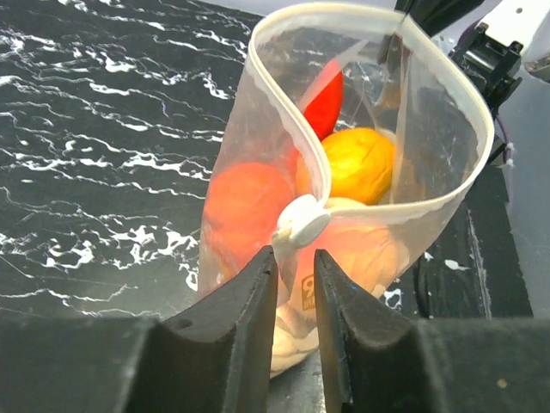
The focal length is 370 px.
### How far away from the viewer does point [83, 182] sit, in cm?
roughly 41.7 centimetres

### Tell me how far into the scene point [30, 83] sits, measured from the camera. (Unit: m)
roughly 0.500 metres

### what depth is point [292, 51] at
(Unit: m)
roughly 0.201 metres

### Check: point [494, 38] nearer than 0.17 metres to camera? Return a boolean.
false

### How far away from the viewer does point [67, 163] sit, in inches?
roughly 16.9 inches

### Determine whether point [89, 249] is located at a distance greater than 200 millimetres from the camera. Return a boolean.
true

